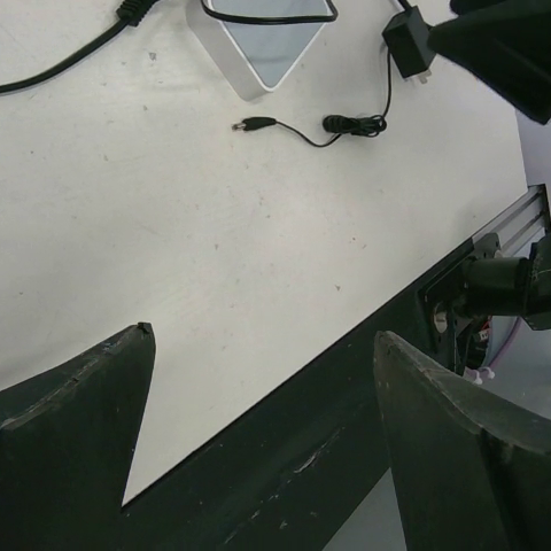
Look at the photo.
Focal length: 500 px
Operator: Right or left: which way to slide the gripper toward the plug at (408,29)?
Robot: right
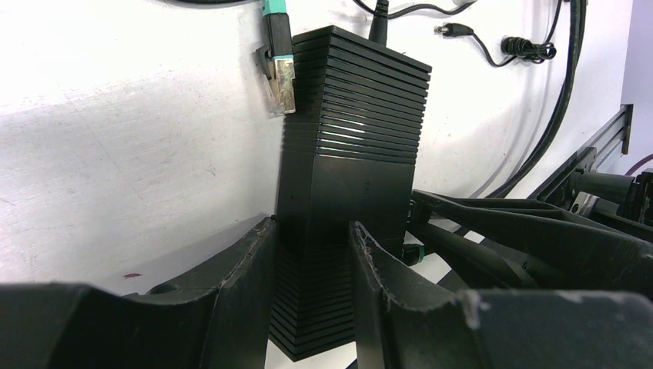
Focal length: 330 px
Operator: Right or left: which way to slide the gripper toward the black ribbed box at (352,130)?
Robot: right
